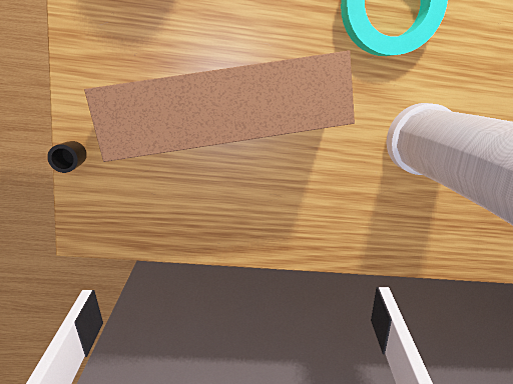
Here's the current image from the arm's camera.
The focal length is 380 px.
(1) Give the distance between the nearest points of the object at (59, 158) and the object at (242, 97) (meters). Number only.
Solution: 0.050
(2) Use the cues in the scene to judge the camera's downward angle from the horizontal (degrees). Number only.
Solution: 73
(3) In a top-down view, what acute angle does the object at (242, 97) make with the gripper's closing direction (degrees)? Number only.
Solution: 7
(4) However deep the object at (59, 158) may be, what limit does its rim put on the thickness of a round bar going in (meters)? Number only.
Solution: 0.024
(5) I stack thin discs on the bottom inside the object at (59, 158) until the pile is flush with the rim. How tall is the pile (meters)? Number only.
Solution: 0.028
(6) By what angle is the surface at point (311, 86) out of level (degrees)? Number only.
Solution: 0
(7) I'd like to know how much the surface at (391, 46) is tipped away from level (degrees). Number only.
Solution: 0
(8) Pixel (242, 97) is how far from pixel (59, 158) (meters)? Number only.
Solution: 0.242
